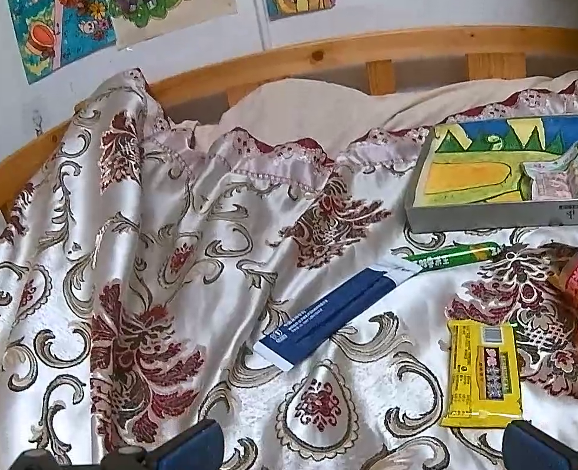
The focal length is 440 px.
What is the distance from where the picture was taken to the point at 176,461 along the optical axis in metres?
0.104

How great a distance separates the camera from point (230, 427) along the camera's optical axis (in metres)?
0.277

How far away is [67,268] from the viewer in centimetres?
41.2

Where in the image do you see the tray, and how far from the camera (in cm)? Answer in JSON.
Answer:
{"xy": [554, 215], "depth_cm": 39.8}

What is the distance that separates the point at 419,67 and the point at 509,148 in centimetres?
26.4

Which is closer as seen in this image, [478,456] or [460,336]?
[478,456]

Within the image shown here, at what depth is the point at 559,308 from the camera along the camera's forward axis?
315 millimetres

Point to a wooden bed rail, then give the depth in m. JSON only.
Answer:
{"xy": [360, 49], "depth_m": 0.740}

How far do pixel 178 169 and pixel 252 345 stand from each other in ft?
1.216

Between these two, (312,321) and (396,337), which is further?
(312,321)

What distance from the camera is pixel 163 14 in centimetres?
77.8

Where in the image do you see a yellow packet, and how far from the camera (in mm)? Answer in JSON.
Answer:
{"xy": [482, 373], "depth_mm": 273}

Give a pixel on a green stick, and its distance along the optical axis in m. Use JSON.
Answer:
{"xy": [451, 257], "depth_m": 0.408}

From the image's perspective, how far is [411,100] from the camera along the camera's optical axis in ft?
2.327

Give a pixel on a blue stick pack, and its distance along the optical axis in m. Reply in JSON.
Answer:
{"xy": [328, 313], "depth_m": 0.365}

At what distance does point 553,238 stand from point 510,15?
1.967 feet

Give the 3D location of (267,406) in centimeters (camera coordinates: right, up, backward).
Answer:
(-1.7, -11.8, -29.0)

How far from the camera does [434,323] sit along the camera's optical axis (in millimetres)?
335

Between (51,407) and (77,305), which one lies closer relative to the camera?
(51,407)

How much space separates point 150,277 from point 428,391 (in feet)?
1.088

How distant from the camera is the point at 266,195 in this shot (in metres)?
0.605

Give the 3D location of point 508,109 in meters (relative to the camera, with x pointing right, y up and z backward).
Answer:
(0.346, 0.221, -0.636)
